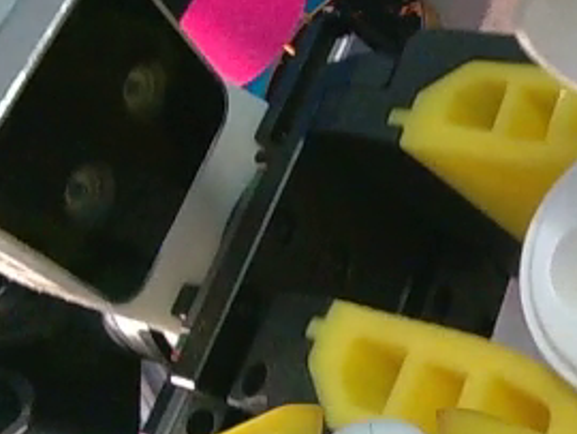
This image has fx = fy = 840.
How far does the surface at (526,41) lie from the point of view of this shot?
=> The depth is 0.109 m.
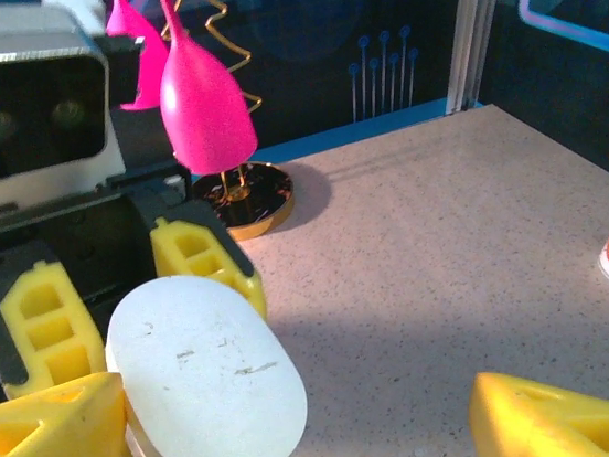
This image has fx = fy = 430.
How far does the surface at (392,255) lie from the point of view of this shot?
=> The depth is 0.505 m.
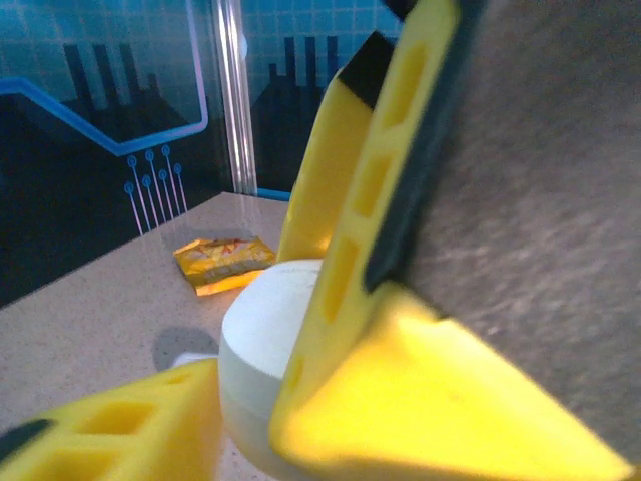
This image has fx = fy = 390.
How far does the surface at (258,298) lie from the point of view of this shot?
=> The depth is 0.086 m.
